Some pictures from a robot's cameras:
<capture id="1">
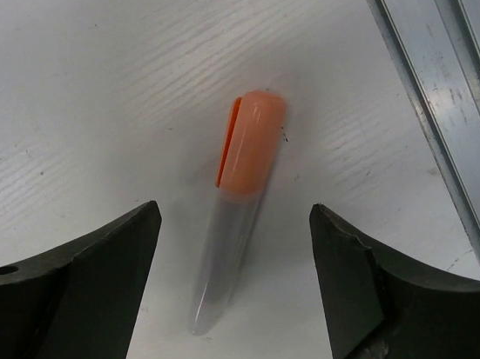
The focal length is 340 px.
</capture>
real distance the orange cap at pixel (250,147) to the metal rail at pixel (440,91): 8.8 centimeters.
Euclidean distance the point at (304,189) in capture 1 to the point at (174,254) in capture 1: 7.4 centimeters.
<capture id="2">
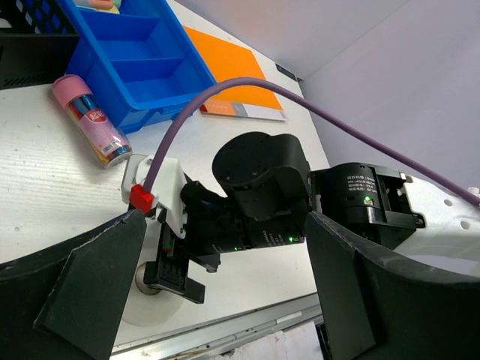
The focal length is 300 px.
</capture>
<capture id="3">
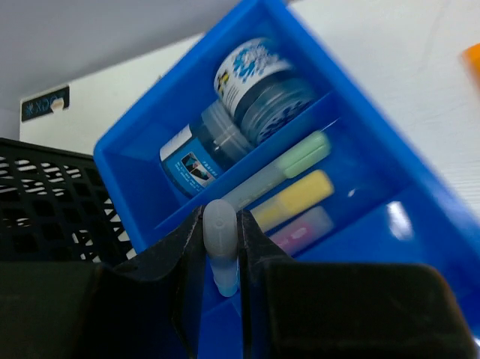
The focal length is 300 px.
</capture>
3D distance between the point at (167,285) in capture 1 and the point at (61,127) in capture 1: 9.4 centimeters.
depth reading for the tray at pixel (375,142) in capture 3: 18.1 centimeters.
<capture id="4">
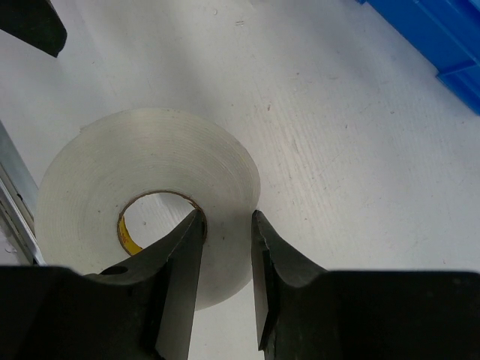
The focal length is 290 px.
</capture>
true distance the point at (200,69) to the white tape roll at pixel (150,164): 12.7 centimeters.
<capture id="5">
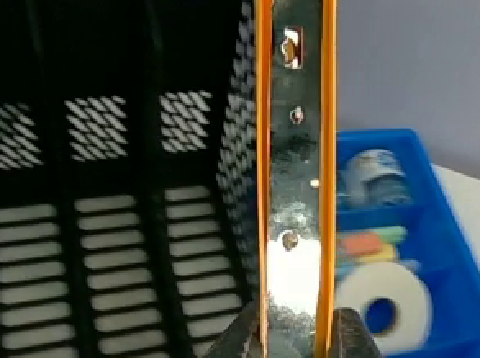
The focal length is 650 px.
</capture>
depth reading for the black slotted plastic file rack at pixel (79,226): 69.1 centimeters.
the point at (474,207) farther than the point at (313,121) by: 65.5 centimeters.
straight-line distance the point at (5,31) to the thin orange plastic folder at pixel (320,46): 46.6 centimeters.
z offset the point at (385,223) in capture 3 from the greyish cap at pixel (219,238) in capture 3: 11.7 centimeters.
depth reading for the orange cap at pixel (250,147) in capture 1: 13.9 centimeters.
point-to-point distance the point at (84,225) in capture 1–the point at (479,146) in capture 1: 19.4 centimeters.
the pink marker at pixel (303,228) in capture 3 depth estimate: 23.8 centimeters.
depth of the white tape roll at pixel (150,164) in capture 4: 12.6 centimeters.
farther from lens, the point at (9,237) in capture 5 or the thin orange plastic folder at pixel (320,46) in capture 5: The point at (9,237) in capture 5.
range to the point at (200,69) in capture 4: 22.5 centimeters.
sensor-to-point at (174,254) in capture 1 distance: 17.5 centimeters.
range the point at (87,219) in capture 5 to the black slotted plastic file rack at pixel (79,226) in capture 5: 1.2 centimeters.
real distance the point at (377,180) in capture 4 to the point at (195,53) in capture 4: 17.8 centimeters.
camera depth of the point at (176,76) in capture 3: 23.4 centimeters.
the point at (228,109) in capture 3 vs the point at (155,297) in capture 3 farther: The point at (228,109) in capture 3.
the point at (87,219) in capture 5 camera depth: 69.9 centimeters.
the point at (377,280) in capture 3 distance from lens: 3.3 centimeters.
